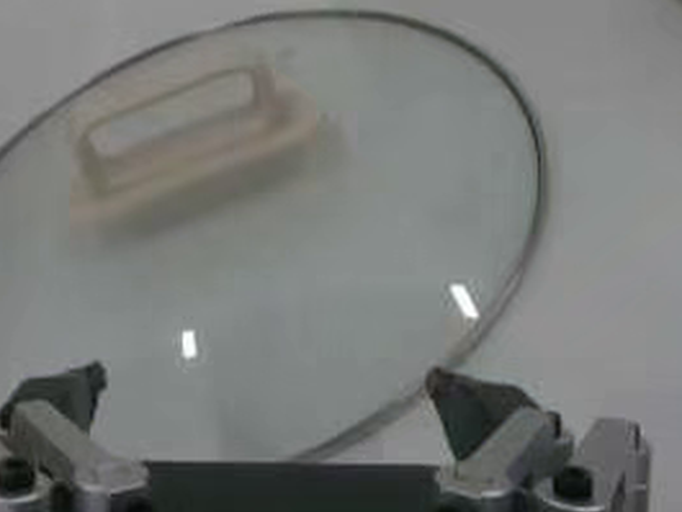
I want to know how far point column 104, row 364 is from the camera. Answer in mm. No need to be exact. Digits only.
324

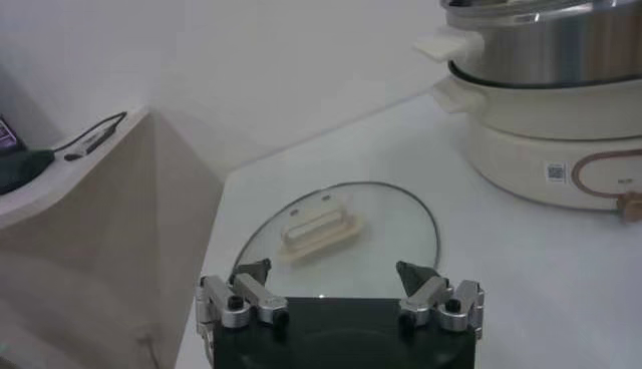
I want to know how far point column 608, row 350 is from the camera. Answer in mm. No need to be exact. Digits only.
252

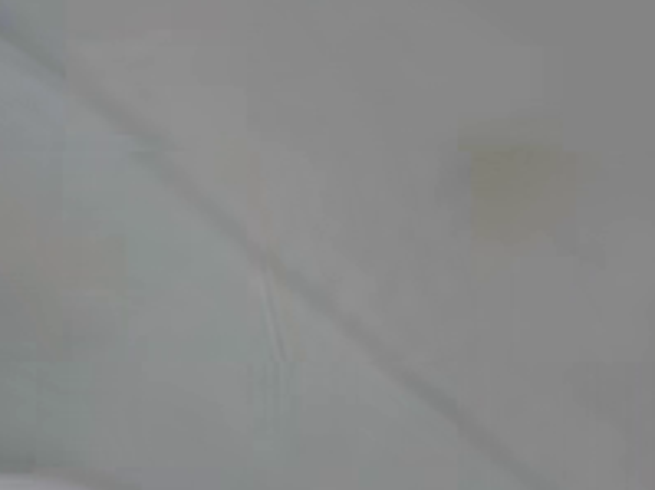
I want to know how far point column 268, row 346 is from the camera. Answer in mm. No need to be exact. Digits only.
620

